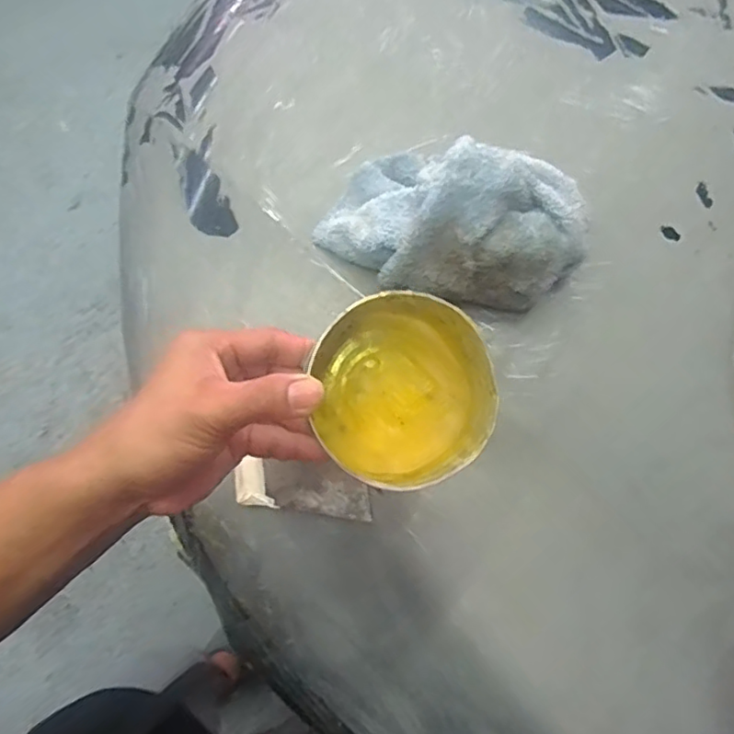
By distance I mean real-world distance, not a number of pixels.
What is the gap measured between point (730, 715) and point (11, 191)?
1.71 m

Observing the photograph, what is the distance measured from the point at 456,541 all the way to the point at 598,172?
0.33m

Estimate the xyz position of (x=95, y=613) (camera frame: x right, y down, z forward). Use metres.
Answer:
(-0.578, 0.525, 1.293)

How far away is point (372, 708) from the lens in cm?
45.0

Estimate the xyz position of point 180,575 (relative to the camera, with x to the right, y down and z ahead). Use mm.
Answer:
(-405, 453, 1325)

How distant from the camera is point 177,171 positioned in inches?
21.16

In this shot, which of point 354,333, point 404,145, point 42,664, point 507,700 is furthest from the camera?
point 42,664

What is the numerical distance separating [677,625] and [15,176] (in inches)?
66.57

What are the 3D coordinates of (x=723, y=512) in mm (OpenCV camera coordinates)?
(269, 110, 460)

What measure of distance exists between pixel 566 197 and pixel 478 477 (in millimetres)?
218

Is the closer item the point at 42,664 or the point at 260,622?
the point at 260,622

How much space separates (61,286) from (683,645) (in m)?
1.45

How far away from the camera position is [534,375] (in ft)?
1.56

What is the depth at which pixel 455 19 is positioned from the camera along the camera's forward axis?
551 millimetres

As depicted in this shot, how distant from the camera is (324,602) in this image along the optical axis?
45.3cm

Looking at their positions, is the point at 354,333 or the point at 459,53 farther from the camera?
the point at 459,53

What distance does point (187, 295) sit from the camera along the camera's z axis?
1.675ft

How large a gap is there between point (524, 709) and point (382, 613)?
11.6 centimetres

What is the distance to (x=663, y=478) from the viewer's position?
18.11 inches

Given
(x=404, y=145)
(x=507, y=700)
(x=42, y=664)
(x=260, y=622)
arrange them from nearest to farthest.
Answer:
(x=507, y=700) → (x=260, y=622) → (x=404, y=145) → (x=42, y=664)

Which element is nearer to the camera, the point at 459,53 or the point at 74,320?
the point at 459,53

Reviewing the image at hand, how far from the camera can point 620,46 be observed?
55.0cm

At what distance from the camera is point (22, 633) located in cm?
126.1
